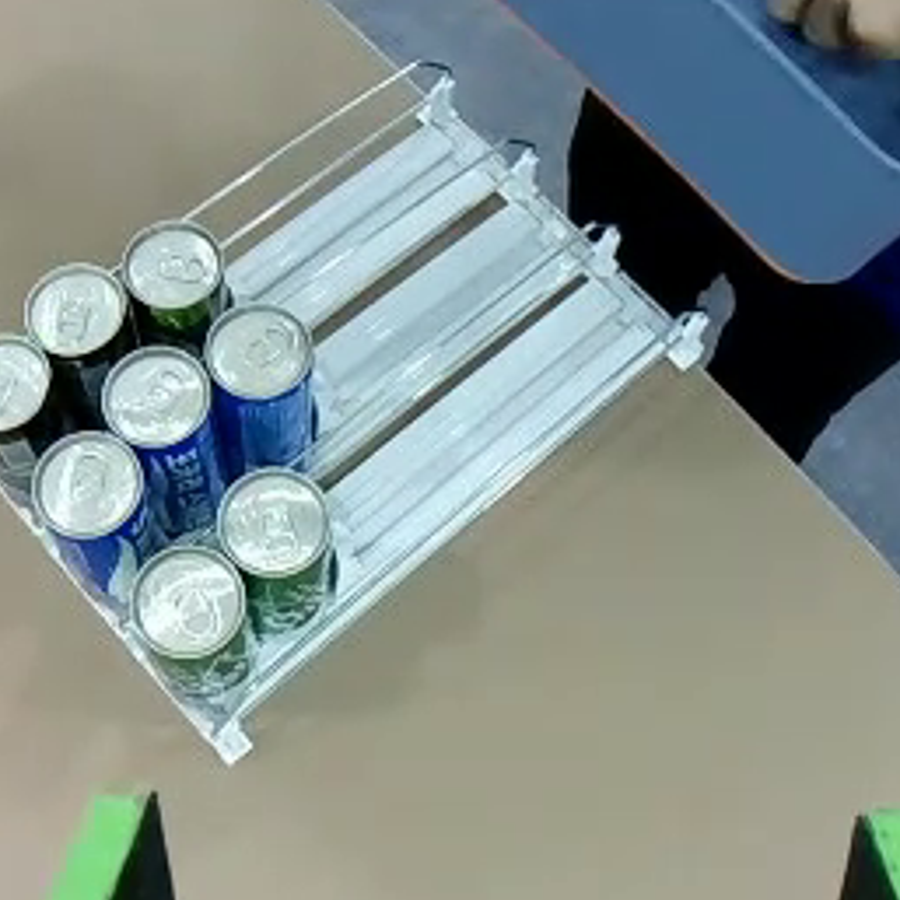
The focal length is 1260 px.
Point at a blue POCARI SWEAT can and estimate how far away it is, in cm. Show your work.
Pixel: (92, 520)
Endpoints: (47, 527), (144, 514)
Apparent size = √((144 − 47)² + (527 − 514)²) = 98 px
Physical size ≈ 4.5 cm
Depth = focal length × physical size ÷ apparent size = 1260 × 4.5 ÷ 98 = 57.9 cm
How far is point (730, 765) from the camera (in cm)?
68.9
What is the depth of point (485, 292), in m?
0.77
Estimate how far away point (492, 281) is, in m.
0.77
